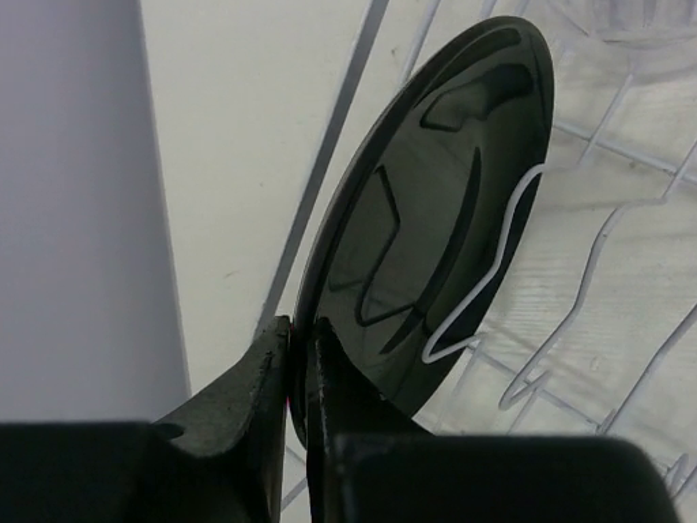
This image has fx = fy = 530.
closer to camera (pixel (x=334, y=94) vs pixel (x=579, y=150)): pixel (x=579, y=150)
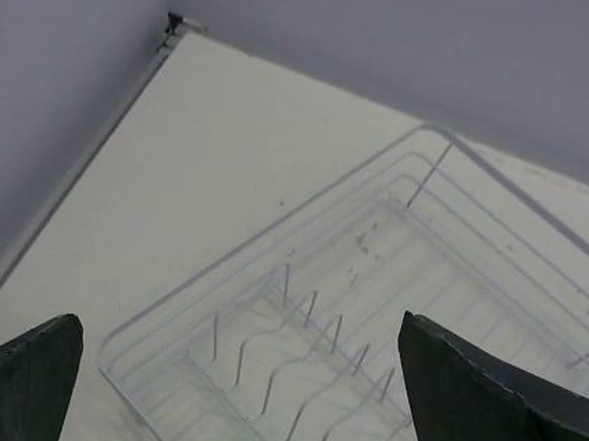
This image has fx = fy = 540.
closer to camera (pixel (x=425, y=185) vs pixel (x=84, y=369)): pixel (x=84, y=369)
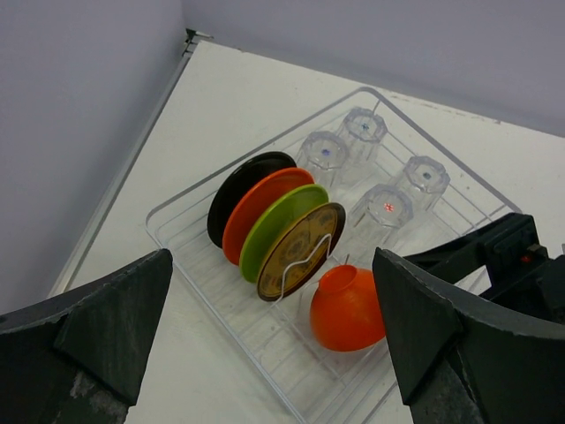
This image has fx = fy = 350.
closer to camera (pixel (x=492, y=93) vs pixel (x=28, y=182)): pixel (x=28, y=182)
